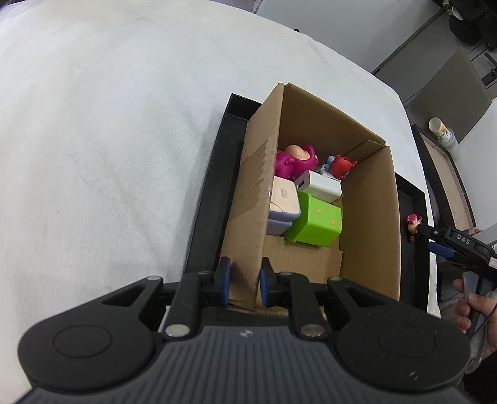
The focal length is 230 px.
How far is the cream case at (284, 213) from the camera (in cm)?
22.6
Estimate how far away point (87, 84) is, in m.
0.23
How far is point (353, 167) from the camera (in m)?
0.28
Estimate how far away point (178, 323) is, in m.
0.06
